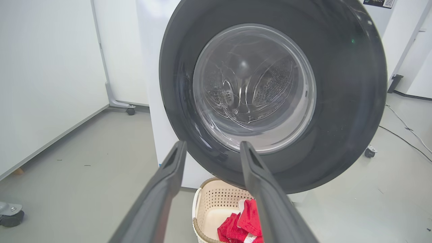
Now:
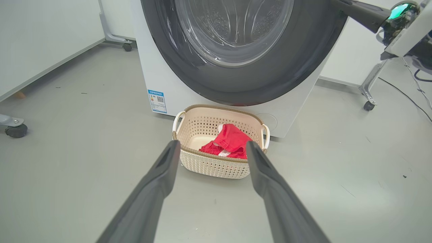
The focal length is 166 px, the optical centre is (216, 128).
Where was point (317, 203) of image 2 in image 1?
out of view
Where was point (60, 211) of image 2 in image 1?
out of view
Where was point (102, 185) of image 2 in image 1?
out of view
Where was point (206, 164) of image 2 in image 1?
out of view
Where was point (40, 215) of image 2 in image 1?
out of view
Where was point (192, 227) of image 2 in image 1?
out of view
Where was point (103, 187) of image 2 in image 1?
out of view
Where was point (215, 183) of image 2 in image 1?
out of view
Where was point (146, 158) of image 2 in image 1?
out of view
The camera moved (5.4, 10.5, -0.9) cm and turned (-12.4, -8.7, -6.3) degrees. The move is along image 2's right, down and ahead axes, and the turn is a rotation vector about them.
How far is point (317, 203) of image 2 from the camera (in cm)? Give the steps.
Same point in image 1: out of view, so can't triangulate
Depth ≈ 49.7 cm
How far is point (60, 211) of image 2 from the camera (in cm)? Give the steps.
Same point in image 1: out of view, so can't triangulate
Depth ≈ 37.3 cm
